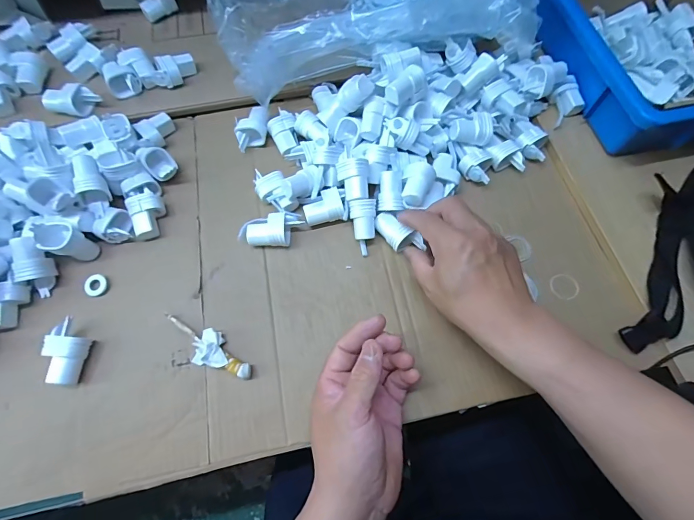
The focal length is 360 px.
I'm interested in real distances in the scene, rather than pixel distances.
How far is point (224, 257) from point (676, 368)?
47.9 centimetres

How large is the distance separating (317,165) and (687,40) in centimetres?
49.6

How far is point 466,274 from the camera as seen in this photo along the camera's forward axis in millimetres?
309

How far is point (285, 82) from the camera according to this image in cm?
42.8

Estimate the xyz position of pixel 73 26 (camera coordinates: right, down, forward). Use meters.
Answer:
(-0.351, -0.300, 0.464)

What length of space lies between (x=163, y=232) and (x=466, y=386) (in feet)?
1.20

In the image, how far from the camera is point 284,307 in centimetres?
38.5

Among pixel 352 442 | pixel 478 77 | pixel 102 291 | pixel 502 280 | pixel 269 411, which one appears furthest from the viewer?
pixel 478 77

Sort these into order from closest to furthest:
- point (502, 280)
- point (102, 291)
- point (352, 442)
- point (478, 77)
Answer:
point (352, 442), point (502, 280), point (102, 291), point (478, 77)

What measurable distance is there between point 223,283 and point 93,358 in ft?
0.46

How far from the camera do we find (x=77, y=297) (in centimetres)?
38.2

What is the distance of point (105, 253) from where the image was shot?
0.40 m

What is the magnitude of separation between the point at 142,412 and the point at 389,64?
0.45m

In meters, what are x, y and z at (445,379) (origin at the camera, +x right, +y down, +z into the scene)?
(0.099, 0.120, 0.363)

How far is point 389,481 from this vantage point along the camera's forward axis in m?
0.28

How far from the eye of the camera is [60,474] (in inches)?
13.55

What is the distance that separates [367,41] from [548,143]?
0.26 metres

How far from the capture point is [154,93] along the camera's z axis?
46.5 centimetres

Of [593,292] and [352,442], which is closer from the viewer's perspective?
[352,442]

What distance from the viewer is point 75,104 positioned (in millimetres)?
427

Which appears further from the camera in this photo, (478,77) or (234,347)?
(478,77)

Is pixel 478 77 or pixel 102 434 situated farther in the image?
pixel 478 77

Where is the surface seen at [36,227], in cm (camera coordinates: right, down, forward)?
(-30.3, -3.2, 35.2)
